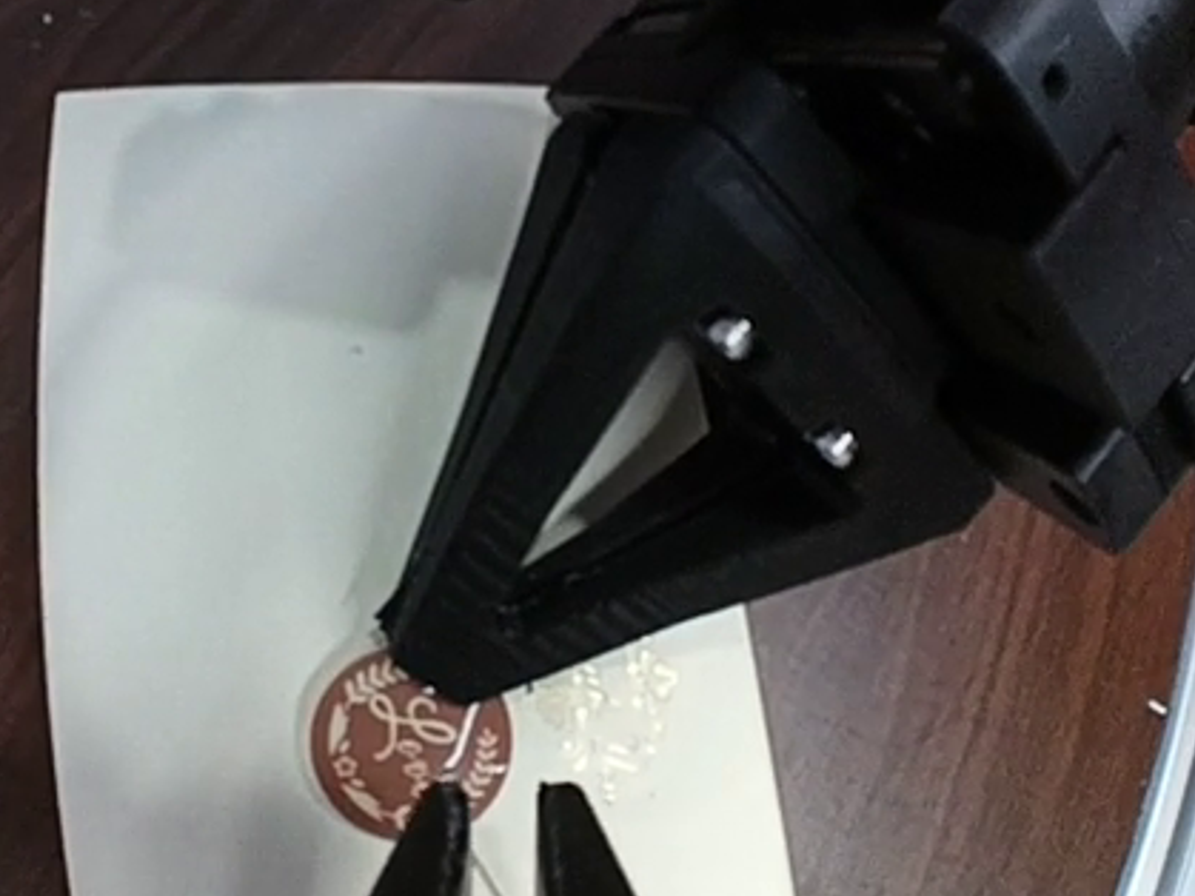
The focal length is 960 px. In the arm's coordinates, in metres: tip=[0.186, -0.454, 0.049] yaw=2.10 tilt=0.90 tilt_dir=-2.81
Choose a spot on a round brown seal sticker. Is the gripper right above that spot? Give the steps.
Round brown seal sticker: at (392, 737)
Going straight down, the gripper lands at: (435, 806)
Offset right in the picture ≈ -0.006 m
Offset up in the picture ≈ 0.011 m
Picture right, in the arm's axes = (cos(yaw), sin(yaw)) = (cos(2.10), sin(2.10)) = (-0.505, 0.863)
Picture up, in the arm's axes = (-sin(yaw), cos(yaw)) = (-0.863, -0.505)
Move = offset right × picture right + offset up × picture up = -0.006 × (-0.505, 0.863) + 0.011 × (-0.863, -0.505) = (-0.006, -0.011) m
Goal = tip + move = (0.186, -0.454) + (-0.006, -0.011) = (0.180, -0.465) m
Distance to move = √((-0.006)² + (-0.011)²) = 0.013 m
Lined up (within 0.02 m)? 0.013 < 0.02, so yes
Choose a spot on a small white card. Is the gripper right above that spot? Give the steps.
Small white card: at (278, 261)
Going straight down, the gripper lands at: (435, 806)
Offset right in the picture ≈ -0.030 m
Offset up in the picture ≈ 0.085 m
Picture right, in the arm's axes = (cos(yaw), sin(yaw)) = (cos(2.10), sin(2.10)) = (-0.505, 0.863)
Picture up, in the arm's axes = (-sin(yaw), cos(yaw)) = (-0.863, -0.505)
Move = offset right × picture right + offset up × picture up = -0.030 × (-0.505, 0.863) + 0.085 × (-0.863, -0.505) = (-0.058, -0.069) m
Goal = tip + move = (0.186, -0.454) + (-0.058, -0.069) = (0.128, -0.523) m
Distance to move = √((-0.058)² + (-0.069)²) = 0.090 m
Lined up (within 0.02 m)? 0.090 ≥ 0.02, so no
